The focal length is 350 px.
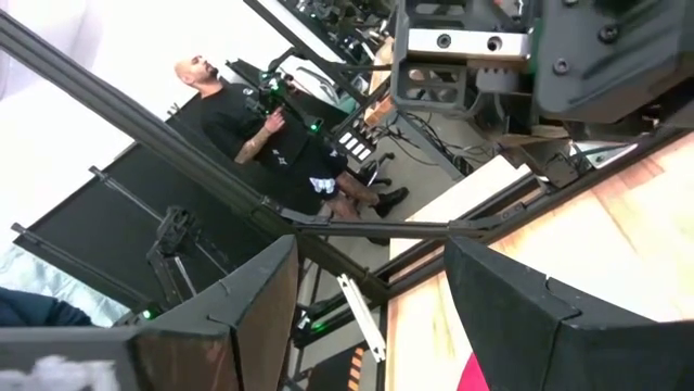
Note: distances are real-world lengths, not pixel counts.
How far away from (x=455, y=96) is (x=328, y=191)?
2.17 meters

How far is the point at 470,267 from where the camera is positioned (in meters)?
0.09

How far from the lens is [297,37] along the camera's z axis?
1.51 m

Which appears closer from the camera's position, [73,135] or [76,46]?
[73,135]

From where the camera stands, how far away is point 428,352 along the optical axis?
0.50m

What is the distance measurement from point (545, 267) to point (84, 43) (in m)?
4.29

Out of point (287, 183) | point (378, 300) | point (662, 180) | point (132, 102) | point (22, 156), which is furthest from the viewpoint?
point (22, 156)

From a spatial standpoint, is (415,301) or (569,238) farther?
(415,301)

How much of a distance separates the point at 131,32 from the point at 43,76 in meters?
3.57

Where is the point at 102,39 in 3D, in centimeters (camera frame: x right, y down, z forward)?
(-232.2, -147.5, 333.8)

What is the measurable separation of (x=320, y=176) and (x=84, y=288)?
4.460 ft

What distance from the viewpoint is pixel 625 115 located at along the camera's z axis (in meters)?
0.12

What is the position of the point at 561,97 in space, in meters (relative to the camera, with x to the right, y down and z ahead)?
(0.074, -0.033, 0.120)

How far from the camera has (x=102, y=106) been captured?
477 millimetres

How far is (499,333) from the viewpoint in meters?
0.08

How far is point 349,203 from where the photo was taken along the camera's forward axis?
2479 mm

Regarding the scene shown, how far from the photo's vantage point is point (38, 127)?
9.636ft

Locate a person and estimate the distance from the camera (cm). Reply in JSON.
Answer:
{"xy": [277, 129], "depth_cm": 203.0}
